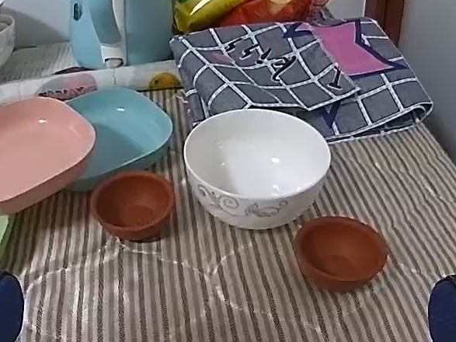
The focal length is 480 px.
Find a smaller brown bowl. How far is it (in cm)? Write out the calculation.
Pixel: (132, 206)
Opposite edges: (89, 205), (173, 205)
Size in the image = 173 - 89 = 84 px
Actual size: about 7.2 cm
Distance = focal length * actual size / size in the image = 480 * 7.2 / 84 = 41.1 cm
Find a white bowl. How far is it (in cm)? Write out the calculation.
Pixel: (257, 167)
Opposite edges: (186, 169), (328, 169)
Size in the image = 328 - 186 = 142 px
Actual size: about 11.8 cm
Distance = focal length * actual size / size in the image = 480 * 11.8 / 142 = 39.9 cm
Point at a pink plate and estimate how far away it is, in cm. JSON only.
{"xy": [24, 150], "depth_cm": 43.7}
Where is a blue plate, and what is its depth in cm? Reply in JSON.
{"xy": [132, 129], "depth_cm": 51.0}
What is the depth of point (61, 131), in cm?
44.7
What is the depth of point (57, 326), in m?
0.319
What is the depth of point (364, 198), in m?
0.434
